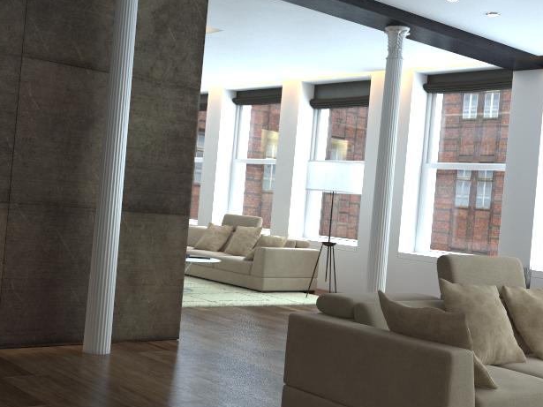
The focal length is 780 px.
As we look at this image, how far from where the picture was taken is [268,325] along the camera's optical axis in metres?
7.45

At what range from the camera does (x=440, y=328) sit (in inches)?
141

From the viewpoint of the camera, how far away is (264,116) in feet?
42.1

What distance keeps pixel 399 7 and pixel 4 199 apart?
3917mm

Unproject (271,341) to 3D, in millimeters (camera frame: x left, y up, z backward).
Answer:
(4, -1155, -6607)

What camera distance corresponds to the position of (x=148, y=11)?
19.2 ft

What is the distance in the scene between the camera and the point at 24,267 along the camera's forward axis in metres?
5.30

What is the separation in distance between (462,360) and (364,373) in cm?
49

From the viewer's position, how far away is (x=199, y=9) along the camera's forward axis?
618 cm

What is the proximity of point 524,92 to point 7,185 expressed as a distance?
614 centimetres

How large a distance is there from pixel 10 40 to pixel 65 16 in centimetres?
46

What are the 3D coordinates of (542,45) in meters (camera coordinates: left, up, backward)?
(-2.75, 1.61, -8.23)

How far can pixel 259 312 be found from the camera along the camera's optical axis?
8.22 m

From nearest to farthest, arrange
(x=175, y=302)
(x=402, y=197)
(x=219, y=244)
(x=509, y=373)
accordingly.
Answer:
(x=509, y=373), (x=175, y=302), (x=402, y=197), (x=219, y=244)

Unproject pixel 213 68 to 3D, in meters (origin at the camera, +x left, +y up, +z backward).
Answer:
(0.83, 1.92, -11.10)

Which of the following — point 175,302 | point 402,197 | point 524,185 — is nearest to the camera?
point 175,302

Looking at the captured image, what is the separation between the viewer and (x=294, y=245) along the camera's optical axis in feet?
34.4

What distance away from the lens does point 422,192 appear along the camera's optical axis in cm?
1039

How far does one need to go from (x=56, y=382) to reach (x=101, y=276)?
3.42 ft

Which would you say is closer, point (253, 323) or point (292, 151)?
point (253, 323)

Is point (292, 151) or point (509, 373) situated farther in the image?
point (292, 151)

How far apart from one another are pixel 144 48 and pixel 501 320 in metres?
3.20

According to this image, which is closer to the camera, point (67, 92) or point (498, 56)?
point (67, 92)
